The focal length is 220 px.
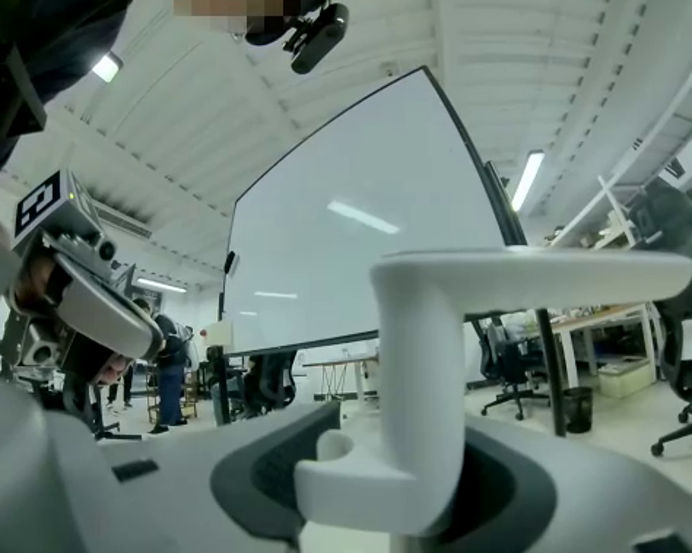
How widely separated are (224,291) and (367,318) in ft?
2.969

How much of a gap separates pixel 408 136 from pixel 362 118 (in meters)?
0.265

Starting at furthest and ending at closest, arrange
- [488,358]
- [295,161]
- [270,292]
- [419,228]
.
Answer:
[488,358], [295,161], [270,292], [419,228]

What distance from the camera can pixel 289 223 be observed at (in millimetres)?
833

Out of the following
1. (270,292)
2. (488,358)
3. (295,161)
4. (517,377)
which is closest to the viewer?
(270,292)

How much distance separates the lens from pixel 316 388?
348.1cm

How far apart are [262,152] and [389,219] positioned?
2.427 metres

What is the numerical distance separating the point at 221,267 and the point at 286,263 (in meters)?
4.970

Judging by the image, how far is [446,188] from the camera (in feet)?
1.538

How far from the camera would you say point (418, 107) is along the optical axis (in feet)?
1.927

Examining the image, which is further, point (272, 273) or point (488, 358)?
point (488, 358)

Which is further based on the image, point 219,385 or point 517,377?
point 517,377

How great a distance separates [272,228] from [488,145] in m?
2.778

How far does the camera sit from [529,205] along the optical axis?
120.96 inches

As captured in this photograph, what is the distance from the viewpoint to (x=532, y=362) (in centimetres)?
143.9

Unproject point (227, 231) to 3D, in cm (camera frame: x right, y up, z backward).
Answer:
(-197.3, 75.6, -351.1)

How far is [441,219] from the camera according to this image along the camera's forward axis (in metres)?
0.460

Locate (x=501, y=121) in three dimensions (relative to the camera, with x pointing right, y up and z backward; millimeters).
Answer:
(1656, 1800, -1834)

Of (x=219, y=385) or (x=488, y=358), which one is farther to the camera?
(x=488, y=358)

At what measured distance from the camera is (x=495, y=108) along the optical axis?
5.590 feet

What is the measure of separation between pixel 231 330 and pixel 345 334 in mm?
663

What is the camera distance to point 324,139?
851 mm

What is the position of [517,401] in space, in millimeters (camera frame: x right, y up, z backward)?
(1459, -1089, -1373)
